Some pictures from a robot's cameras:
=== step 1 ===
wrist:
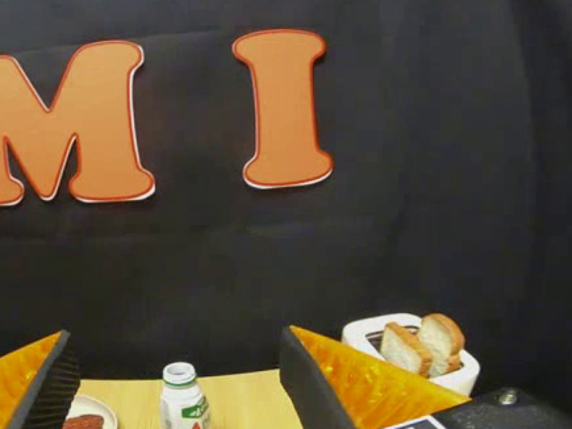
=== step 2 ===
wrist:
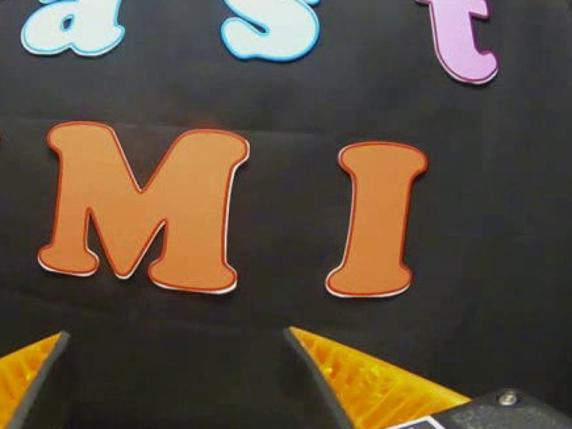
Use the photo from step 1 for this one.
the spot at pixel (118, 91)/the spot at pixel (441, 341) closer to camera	the spot at pixel (441, 341)
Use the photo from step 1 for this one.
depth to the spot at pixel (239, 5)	649 mm
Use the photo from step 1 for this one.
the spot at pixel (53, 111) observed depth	611 mm
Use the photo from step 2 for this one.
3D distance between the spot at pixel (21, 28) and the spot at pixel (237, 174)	550 mm
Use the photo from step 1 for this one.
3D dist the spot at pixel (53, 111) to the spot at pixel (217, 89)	289 mm
